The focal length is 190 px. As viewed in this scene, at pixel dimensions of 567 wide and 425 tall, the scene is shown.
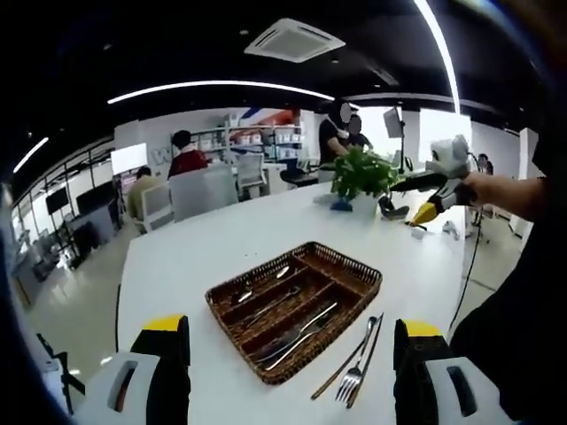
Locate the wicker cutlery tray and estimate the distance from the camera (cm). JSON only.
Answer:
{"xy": [359, 270], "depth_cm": 45.9}

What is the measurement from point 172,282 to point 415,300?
68.7 centimetres

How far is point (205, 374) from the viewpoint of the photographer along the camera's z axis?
234 mm

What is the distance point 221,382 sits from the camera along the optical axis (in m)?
0.227

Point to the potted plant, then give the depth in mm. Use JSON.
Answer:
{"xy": [362, 173], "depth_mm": 735}

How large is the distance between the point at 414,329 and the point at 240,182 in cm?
299.6

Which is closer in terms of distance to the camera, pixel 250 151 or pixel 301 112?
pixel 250 151

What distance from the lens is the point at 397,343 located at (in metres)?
0.079

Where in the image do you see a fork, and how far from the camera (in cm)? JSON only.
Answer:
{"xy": [353, 382], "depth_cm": 22.2}

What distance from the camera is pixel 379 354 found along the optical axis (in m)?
0.268

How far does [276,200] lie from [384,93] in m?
4.583

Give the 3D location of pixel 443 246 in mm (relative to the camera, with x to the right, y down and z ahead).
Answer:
(599, 70, 570)

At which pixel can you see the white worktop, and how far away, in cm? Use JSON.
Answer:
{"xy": [176, 257], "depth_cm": 59.3}

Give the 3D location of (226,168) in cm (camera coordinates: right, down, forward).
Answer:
(-46.1, -41.4, 117.5)

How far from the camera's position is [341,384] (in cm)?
22.4

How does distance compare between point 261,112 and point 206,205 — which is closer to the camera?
point 206,205

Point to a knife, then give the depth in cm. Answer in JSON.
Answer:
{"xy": [320, 316], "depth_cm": 36.3}

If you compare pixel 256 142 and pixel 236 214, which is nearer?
pixel 236 214

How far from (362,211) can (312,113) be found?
18.568 feet

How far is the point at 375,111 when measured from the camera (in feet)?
14.393

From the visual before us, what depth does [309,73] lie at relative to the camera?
301.9 centimetres

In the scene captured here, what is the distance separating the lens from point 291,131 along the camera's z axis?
5.066 meters
